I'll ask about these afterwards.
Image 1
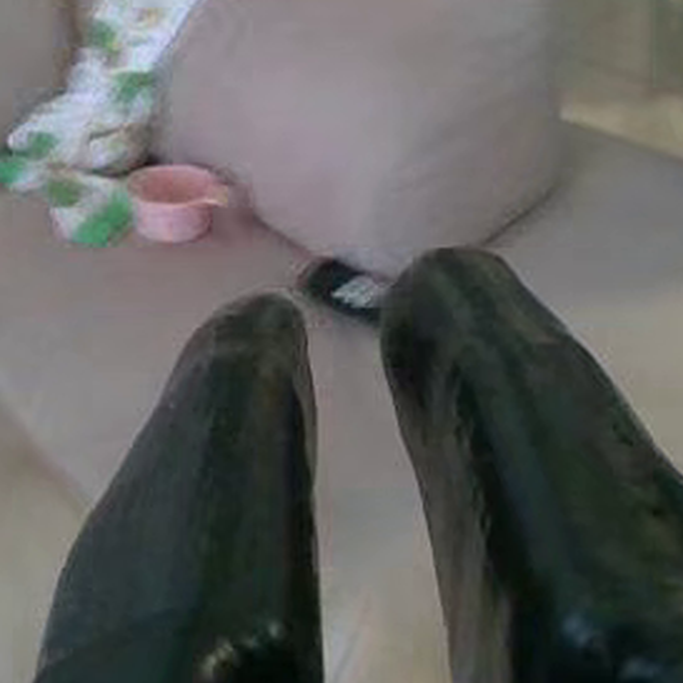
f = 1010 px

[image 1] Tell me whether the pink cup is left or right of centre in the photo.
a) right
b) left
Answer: b)
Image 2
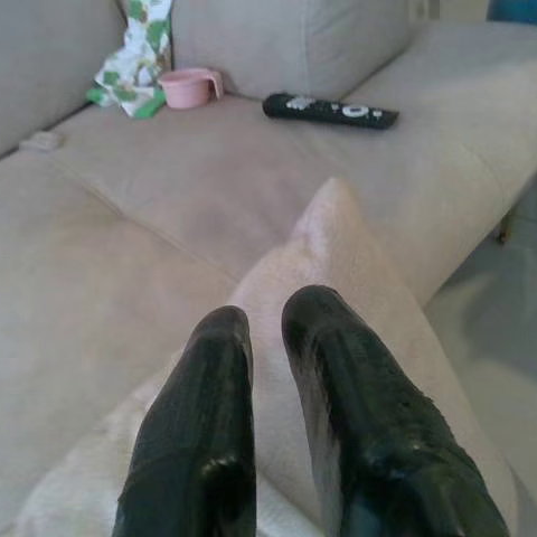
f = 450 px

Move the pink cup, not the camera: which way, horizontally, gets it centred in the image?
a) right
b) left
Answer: a)
